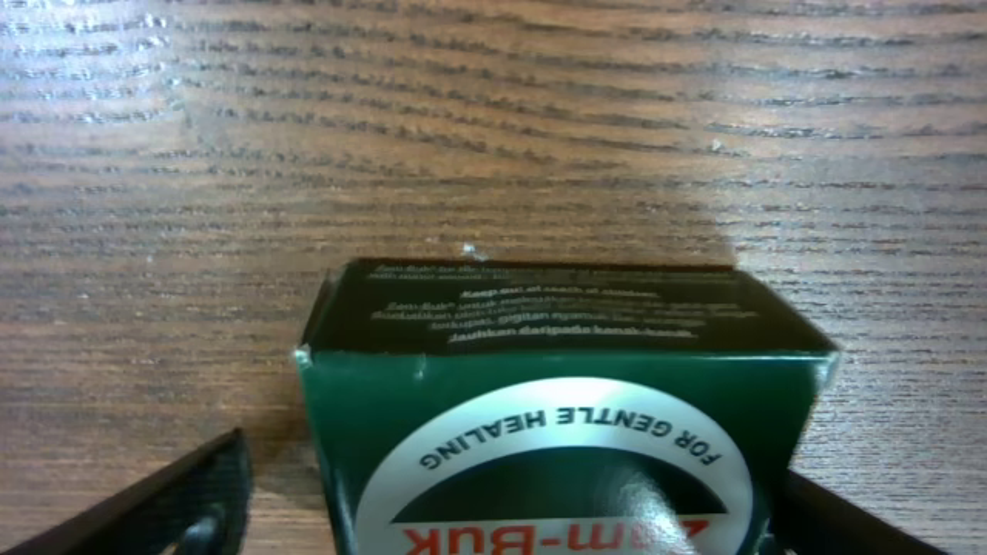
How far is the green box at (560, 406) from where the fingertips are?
About 1.5 inches from the green box.
